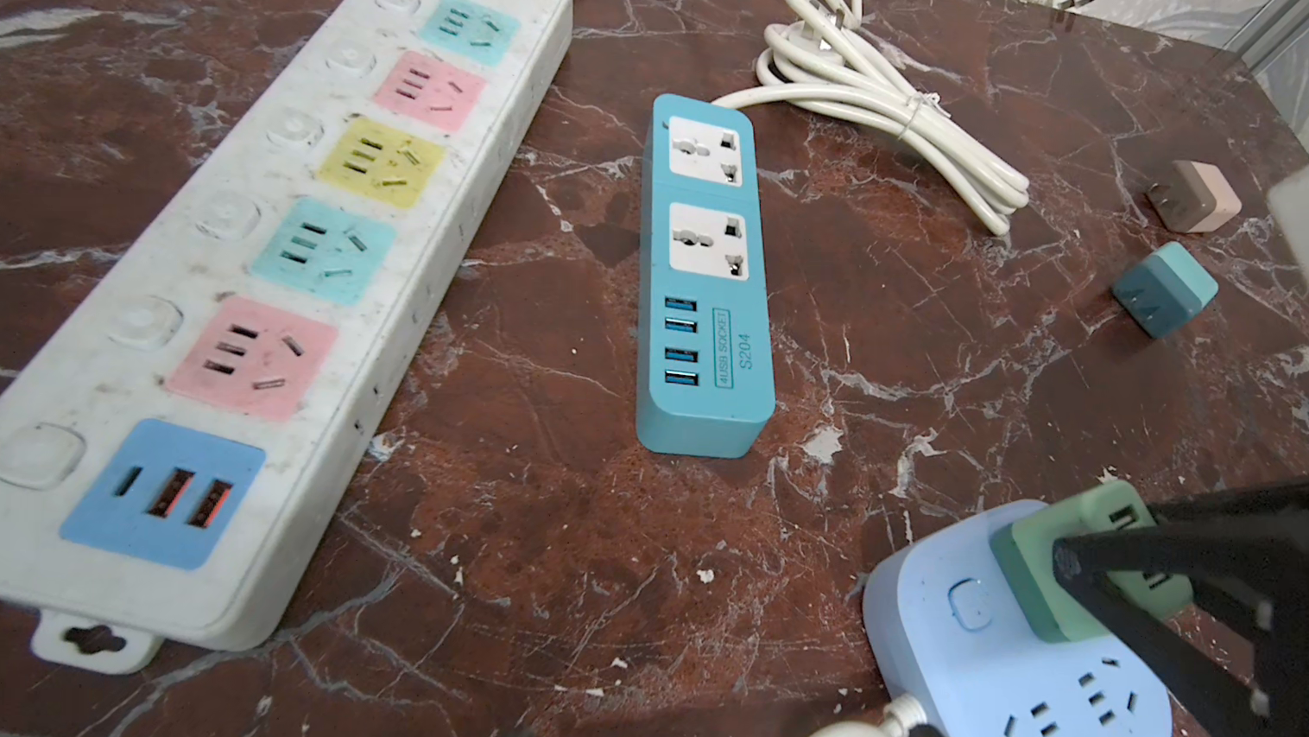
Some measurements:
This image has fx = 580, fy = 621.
Q: Which edge of the image, right or left, should be trimmed inward to remove the green charger plug at pixel (1107, 509) while keeping the long white power strip at pixel (134, 498)?
A: Right.
Q: If a pointer landed on the long white power strip at pixel (134, 498) when it was meant for the teal power strip at pixel (704, 318), which direction would correct it, right or left?
A: Right.
Q: With sorted(objs, key=lambda o: o.x), would the green charger plug at pixel (1107, 509) appear after or before a detection at the image's centre column?
A: After.
Q: Turn the image a quarter turn anticlockwise: which of the green charger plug at pixel (1107, 509) or the teal power strip at pixel (704, 318) is then nearer the right-hand edge?
A: The green charger plug.
Q: Sorting objects by depth in ascending order, with depth measured from the camera, which comes last, the long white power strip at pixel (134, 498) or the teal power strip at pixel (704, 318)?
A: The teal power strip.
